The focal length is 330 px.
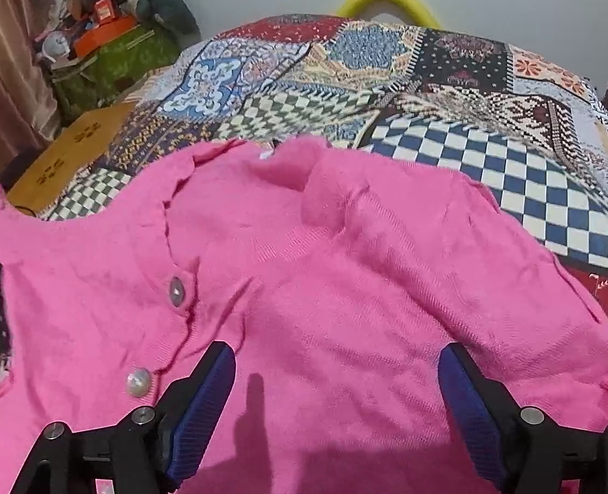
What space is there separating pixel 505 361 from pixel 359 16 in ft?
4.43

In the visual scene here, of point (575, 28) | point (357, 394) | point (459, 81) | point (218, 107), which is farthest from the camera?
point (575, 28)

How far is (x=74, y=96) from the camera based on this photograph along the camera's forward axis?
124.0 centimetres

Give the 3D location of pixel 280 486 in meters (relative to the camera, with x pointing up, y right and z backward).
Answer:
(-0.092, -0.011, -0.106)

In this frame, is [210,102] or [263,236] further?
[210,102]

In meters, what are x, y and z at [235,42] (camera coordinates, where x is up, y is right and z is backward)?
(0.376, -0.133, -0.525)

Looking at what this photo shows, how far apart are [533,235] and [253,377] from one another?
16.3 centimetres

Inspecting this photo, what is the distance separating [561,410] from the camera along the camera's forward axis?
8.7 centimetres

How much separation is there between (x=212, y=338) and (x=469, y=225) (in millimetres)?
139

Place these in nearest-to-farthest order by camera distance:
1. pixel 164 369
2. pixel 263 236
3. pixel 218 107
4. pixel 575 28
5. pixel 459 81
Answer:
1. pixel 164 369
2. pixel 263 236
3. pixel 459 81
4. pixel 218 107
5. pixel 575 28

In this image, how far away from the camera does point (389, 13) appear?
3.314 feet

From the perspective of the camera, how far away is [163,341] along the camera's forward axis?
14.7 centimetres

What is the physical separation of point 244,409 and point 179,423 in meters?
0.06

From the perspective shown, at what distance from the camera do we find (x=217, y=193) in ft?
0.67

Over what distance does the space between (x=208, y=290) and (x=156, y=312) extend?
0.03m

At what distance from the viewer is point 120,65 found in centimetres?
112.3

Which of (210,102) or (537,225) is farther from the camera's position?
(210,102)

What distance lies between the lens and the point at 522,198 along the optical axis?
170 mm

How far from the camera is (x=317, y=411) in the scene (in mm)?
117

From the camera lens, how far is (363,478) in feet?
0.33

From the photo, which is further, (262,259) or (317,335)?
(262,259)

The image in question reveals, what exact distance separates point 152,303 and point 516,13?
1365 millimetres

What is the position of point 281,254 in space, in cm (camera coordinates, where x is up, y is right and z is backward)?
(-0.3, -1.0, -15.4)
